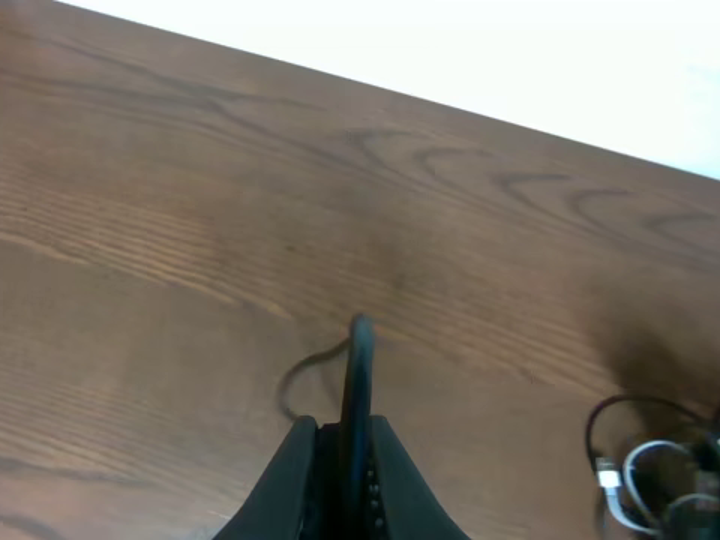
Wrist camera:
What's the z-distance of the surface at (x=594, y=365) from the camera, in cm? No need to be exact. 54
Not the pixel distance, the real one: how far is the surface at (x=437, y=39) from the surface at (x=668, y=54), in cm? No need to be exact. 26
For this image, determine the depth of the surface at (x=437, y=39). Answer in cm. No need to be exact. 59
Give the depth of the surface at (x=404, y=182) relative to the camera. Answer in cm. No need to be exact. 61
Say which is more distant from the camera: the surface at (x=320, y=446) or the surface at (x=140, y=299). surface at (x=140, y=299)
